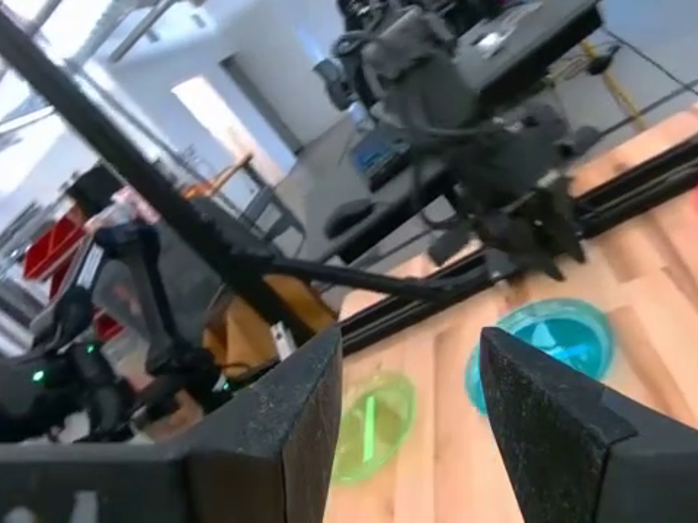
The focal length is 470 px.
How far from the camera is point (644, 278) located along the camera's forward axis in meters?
0.46

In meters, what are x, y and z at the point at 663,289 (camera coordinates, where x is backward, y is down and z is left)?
(-0.439, 0.027, -0.305)

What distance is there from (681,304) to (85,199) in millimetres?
4091

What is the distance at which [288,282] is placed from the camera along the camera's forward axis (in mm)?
743

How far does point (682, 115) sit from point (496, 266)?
13.53 inches

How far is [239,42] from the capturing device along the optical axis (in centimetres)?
510.8

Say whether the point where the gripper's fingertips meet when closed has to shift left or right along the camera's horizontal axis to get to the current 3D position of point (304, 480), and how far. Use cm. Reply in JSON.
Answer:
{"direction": "left", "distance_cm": 2.3}

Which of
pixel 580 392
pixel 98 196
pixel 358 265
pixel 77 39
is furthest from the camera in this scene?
pixel 77 39

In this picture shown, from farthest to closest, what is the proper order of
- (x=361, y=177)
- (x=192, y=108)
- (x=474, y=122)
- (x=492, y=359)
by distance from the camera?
(x=192, y=108) > (x=361, y=177) > (x=474, y=122) > (x=492, y=359)

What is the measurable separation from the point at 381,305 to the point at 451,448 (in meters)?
0.29

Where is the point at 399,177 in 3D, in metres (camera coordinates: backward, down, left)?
(-0.993, -0.176, -0.107)

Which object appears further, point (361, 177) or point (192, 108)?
point (192, 108)

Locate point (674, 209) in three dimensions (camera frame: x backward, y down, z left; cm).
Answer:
(-50.8, -5.8, -36.4)

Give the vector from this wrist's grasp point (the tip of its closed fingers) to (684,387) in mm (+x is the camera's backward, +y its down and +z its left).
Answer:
(-251, 81, -251)

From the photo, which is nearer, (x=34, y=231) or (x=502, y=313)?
(x=502, y=313)

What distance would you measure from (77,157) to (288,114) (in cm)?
216.9

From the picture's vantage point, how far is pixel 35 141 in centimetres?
439.6

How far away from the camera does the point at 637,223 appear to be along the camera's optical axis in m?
0.53

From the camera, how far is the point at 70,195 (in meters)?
3.84

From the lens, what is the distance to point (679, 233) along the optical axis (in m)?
0.48

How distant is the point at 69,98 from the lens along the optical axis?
563mm

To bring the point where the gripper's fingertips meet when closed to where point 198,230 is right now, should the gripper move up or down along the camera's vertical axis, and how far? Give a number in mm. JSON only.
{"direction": "up", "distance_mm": 61}

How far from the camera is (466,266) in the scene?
0.67 meters

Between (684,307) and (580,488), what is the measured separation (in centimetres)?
44.1

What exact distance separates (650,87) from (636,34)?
3.046ft

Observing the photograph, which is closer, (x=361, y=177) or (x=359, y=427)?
(x=359, y=427)

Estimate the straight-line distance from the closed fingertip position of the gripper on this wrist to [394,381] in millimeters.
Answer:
516
